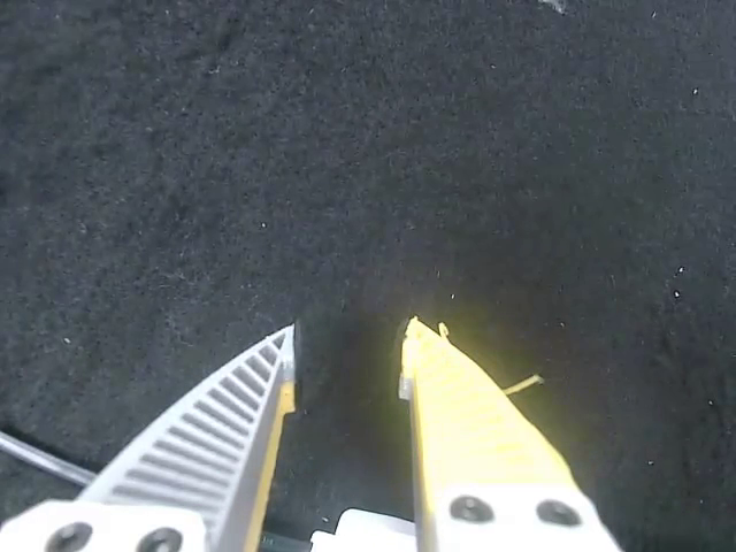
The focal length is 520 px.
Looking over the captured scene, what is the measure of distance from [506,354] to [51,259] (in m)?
0.149

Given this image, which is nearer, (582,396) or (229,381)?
(229,381)

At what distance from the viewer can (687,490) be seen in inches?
7.62

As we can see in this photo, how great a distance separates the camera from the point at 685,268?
20.6 cm

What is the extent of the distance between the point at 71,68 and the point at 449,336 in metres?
0.148

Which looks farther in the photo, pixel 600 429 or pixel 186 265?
pixel 600 429

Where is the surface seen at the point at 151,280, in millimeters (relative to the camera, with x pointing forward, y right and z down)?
(161, -62, 4)

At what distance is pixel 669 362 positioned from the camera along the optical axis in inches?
7.82

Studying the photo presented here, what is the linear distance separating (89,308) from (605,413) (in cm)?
17.7

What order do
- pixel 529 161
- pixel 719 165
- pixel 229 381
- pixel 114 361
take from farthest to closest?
pixel 719 165
pixel 529 161
pixel 114 361
pixel 229 381

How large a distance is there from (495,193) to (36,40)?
0.158m

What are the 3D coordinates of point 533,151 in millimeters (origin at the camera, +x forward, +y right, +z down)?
(197, 67, -44)

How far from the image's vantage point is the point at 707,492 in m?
0.195

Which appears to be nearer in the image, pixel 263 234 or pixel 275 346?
pixel 275 346

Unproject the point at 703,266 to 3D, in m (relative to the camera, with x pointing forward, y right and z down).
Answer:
(0.208, 0.138, -0.001)

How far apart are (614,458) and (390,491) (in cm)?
8.4

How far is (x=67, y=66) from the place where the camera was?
6.40 inches

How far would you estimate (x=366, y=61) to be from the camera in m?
0.186

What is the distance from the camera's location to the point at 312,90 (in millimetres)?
180

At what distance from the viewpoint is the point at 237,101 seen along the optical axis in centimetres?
17.3

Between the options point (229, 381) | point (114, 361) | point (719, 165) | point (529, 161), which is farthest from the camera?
point (719, 165)

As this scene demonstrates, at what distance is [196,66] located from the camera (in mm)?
172
